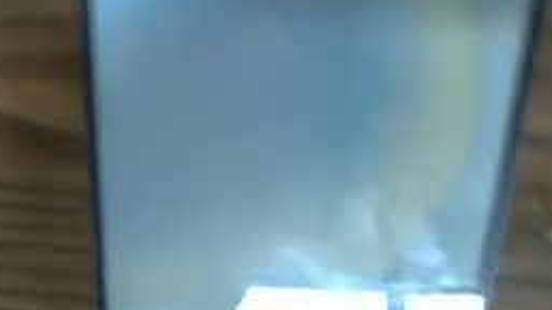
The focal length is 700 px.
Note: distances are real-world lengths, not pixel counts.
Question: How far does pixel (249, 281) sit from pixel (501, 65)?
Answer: 6.1 cm

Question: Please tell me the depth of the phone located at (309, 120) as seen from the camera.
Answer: 11.9 cm

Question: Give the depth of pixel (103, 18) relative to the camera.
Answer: 11.7 cm

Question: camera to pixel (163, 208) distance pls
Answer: 12.9 cm

